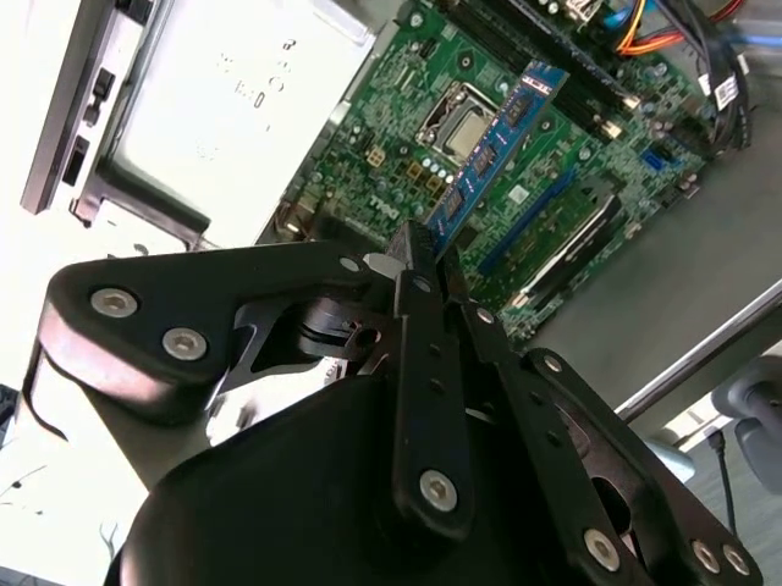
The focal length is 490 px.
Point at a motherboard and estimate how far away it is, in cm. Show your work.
Pixel: (595, 167)
Edge pixels: (367, 74), (631, 240)
Size in pixels = √((631 - 367)² + (240 - 74)²) = 312 px
Actual size ≈ 24.7 cm
Distance = focal length · actual size / size in pixels = 490 · 24.7 / 312 = 38.8 cm
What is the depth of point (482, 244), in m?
0.40
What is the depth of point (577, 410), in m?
0.11
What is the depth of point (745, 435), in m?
0.68
